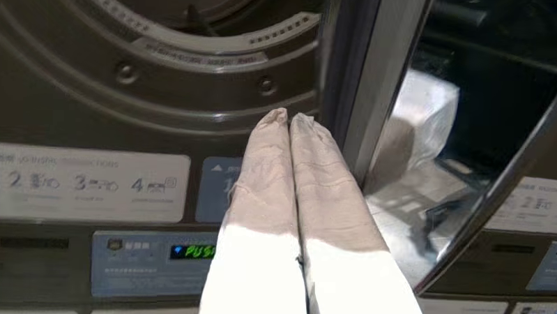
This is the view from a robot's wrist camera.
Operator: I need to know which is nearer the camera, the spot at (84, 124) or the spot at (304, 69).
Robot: the spot at (84, 124)
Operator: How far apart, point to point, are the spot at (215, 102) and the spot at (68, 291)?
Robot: 12.2 inches
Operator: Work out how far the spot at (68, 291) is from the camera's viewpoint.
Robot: 22.6 inches
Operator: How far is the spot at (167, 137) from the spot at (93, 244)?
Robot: 6.7 inches
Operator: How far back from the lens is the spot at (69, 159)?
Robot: 19.4 inches
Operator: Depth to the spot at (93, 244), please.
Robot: 21.7 inches
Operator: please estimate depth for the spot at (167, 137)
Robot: 20.4 inches
